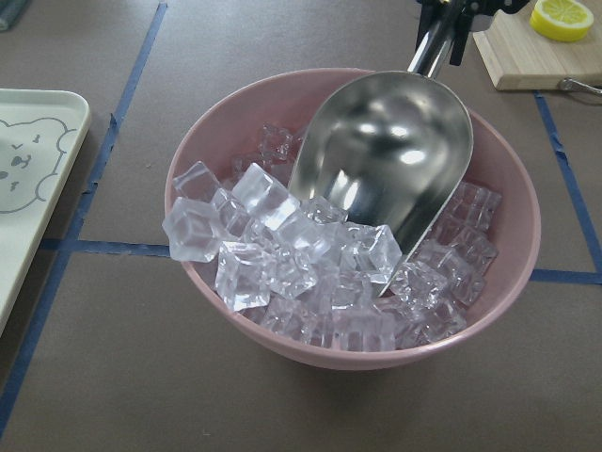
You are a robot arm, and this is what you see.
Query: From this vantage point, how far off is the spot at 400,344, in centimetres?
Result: around 23.2cm
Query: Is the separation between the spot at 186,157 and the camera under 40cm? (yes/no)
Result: yes
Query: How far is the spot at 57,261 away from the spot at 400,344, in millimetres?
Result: around 247mm
